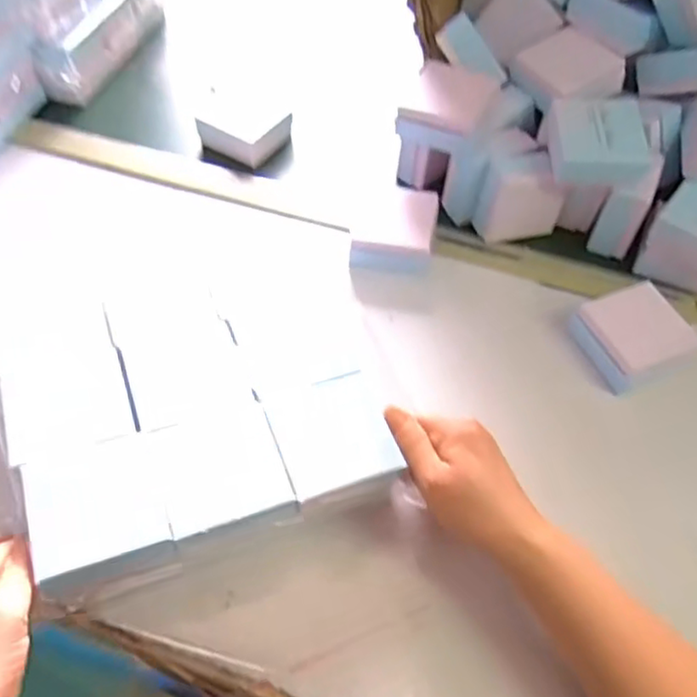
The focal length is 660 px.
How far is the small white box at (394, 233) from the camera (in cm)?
60.9
